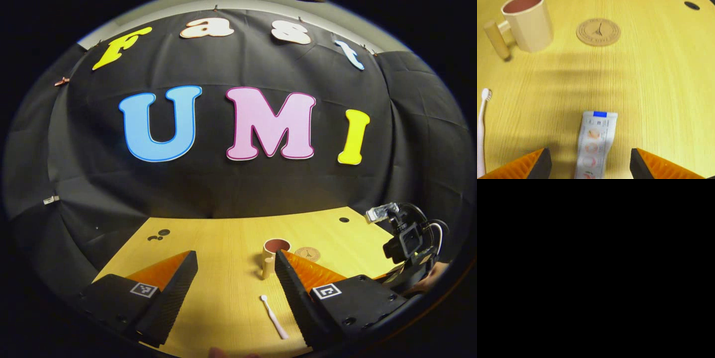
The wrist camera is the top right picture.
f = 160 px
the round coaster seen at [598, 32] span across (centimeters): 10
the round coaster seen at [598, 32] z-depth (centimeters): 34
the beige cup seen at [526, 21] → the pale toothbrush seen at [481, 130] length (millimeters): 224
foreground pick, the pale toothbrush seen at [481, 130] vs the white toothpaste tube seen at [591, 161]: white toothpaste tube
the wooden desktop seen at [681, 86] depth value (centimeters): 27
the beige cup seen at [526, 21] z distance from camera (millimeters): 253
